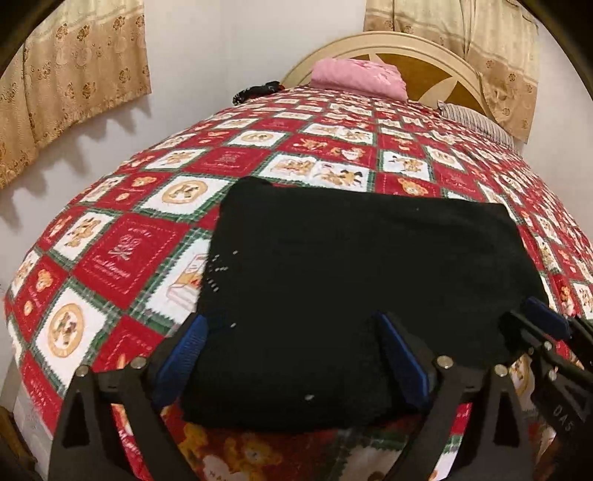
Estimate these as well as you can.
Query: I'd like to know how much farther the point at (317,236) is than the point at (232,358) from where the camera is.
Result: 1.8 inches
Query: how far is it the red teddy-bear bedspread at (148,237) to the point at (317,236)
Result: 5.9 inches
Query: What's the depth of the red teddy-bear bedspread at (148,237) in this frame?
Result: 7.0 inches
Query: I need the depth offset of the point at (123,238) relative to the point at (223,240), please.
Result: 1.3 inches
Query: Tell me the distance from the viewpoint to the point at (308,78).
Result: 51.7 inches
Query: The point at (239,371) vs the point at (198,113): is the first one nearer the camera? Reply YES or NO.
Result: YES
